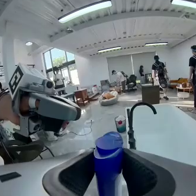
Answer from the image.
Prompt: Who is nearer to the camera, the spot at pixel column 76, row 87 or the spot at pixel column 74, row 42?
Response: The spot at pixel column 74, row 42

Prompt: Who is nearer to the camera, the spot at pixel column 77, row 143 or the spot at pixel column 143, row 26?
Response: The spot at pixel column 77, row 143

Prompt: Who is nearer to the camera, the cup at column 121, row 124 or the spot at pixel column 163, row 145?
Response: The spot at pixel column 163, row 145

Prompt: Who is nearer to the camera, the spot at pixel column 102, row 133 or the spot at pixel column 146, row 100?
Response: The spot at pixel column 102, row 133

